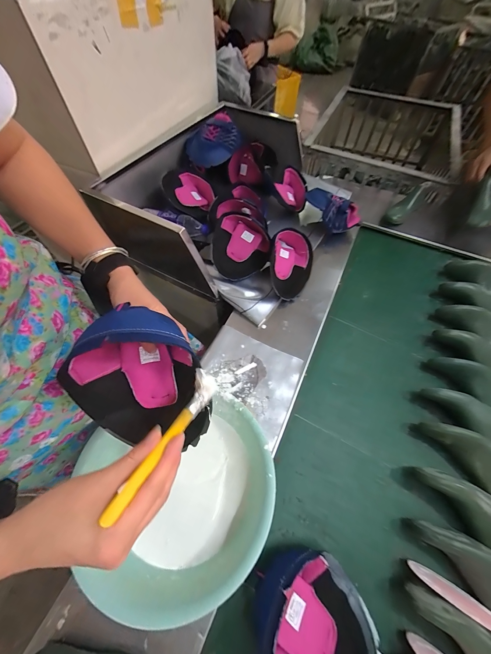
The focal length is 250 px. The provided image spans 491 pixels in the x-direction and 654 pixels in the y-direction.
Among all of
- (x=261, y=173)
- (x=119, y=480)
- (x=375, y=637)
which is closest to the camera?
(x=119, y=480)

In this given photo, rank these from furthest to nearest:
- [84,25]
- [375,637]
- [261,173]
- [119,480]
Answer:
[261,173], [84,25], [375,637], [119,480]

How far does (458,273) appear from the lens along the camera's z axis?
771 millimetres

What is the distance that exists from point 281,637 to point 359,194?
1.174 metres

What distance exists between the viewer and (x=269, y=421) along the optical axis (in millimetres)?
538

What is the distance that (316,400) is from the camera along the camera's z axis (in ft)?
1.923

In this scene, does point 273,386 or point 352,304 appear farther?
point 352,304

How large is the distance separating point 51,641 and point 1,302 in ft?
1.742

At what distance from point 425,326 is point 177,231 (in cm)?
72.2

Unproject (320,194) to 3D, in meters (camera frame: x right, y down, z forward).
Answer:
(0.250, -0.444, 0.822)

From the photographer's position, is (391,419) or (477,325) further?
(477,325)

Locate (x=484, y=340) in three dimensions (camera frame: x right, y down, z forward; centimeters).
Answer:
(60.0, 3.5, 61.6)

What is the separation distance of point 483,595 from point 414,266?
0.793 m

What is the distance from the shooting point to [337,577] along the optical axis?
0.412 metres

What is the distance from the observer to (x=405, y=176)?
91.8 cm

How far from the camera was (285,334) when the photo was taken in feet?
2.150

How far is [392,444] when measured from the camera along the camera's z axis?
54.1 centimetres

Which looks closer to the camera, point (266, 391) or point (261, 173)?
point (266, 391)

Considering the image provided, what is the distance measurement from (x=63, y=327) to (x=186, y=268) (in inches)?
28.77

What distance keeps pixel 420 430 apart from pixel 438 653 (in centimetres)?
33.5

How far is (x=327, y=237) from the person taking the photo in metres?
0.851

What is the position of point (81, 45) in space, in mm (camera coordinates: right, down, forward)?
(-351, -601, 524)

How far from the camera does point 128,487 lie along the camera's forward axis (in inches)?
8.00
